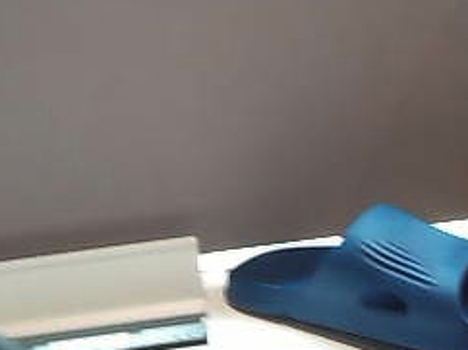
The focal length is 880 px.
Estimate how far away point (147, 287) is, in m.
0.776
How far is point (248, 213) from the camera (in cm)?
81.0
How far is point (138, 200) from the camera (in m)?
0.803
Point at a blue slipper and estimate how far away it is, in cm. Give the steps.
Pixel: (405, 285)
Edge pixels: (382, 341), (411, 215)
Span in the image = sqrt((411 - 382)^2 + (341 - 215)^2) = 129 px
Physical span: about 9.9 cm
Distance = focal length * physical span / span in the image = 880 * 9.9 / 129 = 67.5 cm
